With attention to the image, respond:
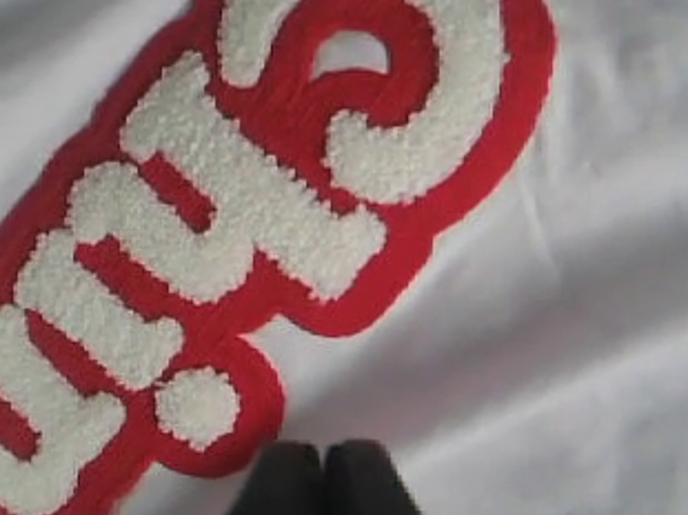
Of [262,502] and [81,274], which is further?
[81,274]

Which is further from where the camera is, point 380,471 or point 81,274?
point 81,274

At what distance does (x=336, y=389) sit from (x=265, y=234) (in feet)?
0.129

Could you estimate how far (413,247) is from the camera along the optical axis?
25.1 centimetres

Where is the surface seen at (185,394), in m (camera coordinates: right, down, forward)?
(-0.037, 0.032, 0.256)

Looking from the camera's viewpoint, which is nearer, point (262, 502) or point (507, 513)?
point (262, 502)

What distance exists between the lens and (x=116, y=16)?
24.8 cm

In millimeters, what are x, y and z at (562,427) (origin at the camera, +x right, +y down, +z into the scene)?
(49, 38, 251)

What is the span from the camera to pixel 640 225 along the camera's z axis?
248 millimetres

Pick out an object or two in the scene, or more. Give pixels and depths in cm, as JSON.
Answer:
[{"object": "lettering", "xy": [167, 287], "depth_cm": 25.6}]

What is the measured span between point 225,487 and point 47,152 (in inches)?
3.42

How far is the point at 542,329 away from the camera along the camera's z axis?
250mm

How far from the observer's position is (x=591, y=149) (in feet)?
0.816

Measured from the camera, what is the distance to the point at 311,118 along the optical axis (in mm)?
253

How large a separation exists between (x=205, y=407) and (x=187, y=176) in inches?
2.13

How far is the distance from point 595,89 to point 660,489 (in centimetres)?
9.1

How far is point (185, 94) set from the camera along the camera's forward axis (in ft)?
0.835

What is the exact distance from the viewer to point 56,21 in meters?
0.248
